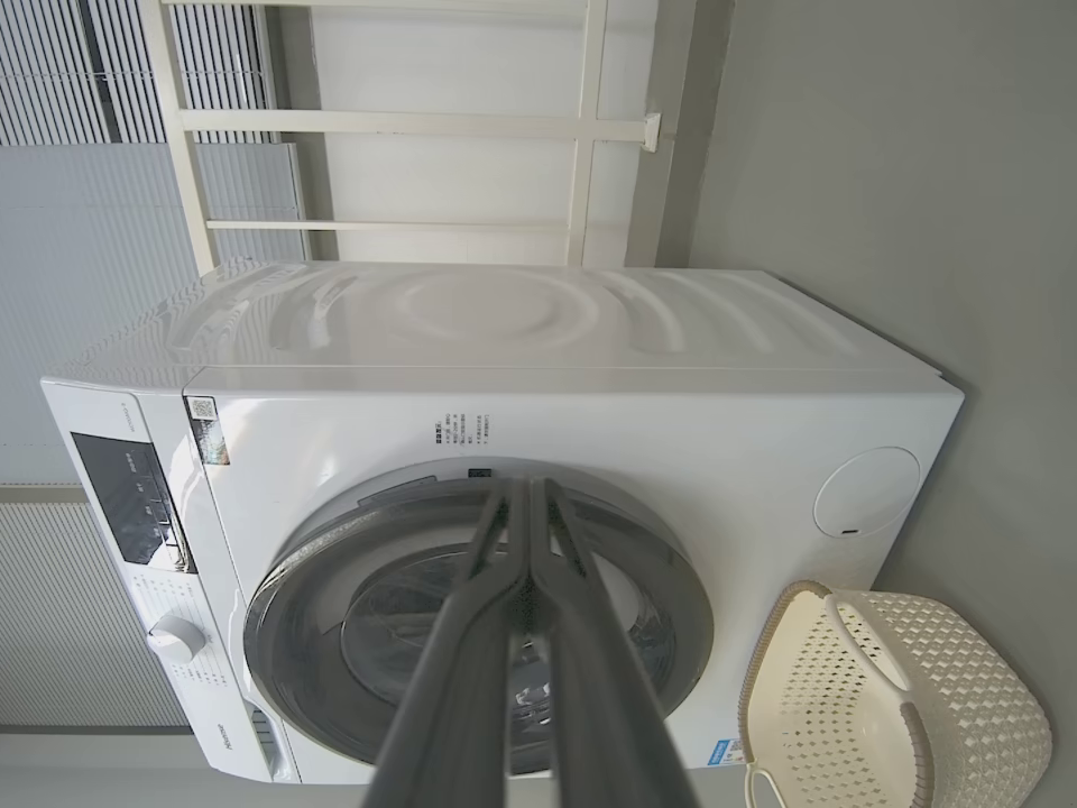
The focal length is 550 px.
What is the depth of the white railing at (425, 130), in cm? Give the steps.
True size ≈ 93.0 cm
Edge pixels: (167, 137), (658, 125)
Size in pixels = √((658 − 167)² + (137 − 125)²) = 491 px
Distance from the camera = focal length × true size / size in pixels = 550 × 93.0 / 491 = 104.2 cm
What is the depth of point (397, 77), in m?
1.09
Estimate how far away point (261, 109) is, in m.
1.08
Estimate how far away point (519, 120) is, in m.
1.07
